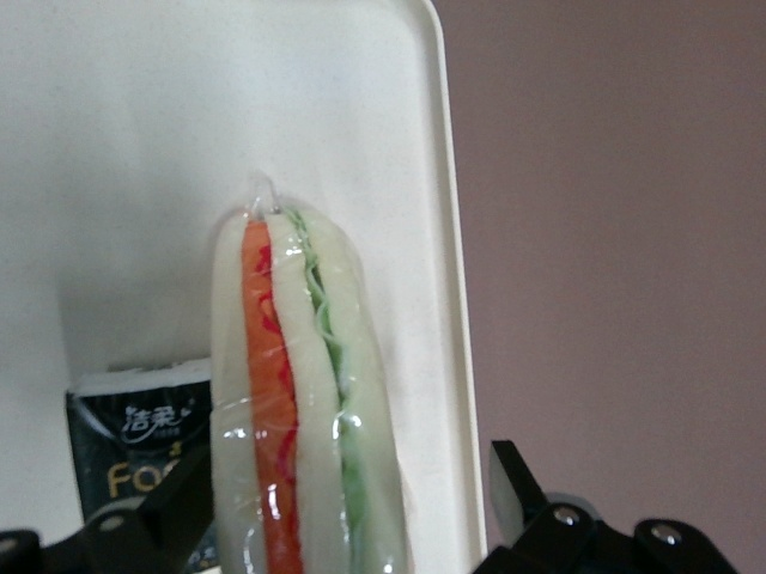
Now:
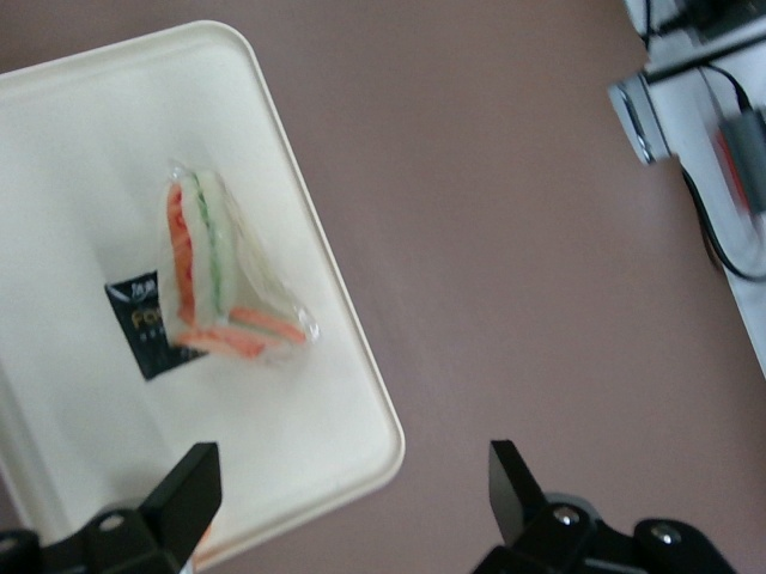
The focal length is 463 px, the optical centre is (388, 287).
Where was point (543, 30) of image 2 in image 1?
out of view
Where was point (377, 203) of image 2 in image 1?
[541, 330]
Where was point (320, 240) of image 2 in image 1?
[451, 371]
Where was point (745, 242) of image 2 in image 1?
out of view
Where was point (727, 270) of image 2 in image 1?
out of view
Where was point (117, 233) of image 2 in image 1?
[116, 279]
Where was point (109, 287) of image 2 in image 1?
[76, 401]
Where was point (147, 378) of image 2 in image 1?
out of view
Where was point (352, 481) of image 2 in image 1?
out of view
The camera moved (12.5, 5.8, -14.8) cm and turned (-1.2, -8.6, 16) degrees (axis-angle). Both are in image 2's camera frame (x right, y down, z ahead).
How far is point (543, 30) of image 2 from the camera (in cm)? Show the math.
In image 1: out of view, so can't triangulate
Depth by eye ≈ 39.9 cm
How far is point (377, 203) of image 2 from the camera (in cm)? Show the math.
In image 1: (541, 330)
Lens distortion: small
With the camera's turn undone = (541, 330) rotated by (1.2, 8.6, -16) degrees = (627, 266)
Parallax in x = 627 − 377 = 250 px
Pixels from centre = 627 − 388 = 239 px
Depth = (focal length × move right − pixels from centre × move ahead) / parallax = (463 × 12.5 − 239 × (-14.8)) / 250 = (5787.5 − (-3537.2)) / 250 = 9324.7 / 250 = 37.3 cm
